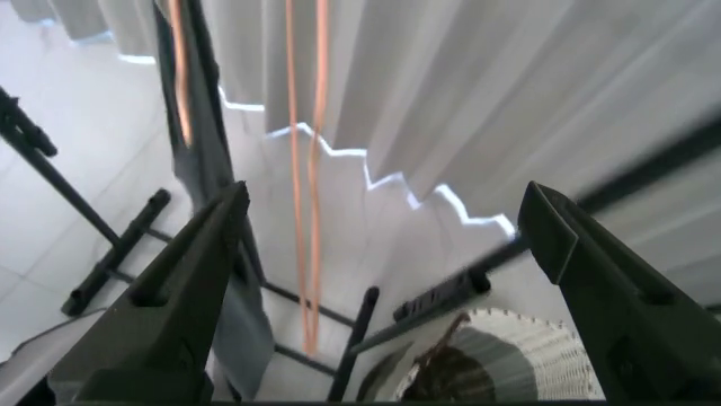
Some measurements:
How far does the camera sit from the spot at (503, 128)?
1040 mm

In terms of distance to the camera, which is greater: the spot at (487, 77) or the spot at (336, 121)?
the spot at (336, 121)

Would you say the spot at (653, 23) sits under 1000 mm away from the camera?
yep

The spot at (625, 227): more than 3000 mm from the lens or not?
nope

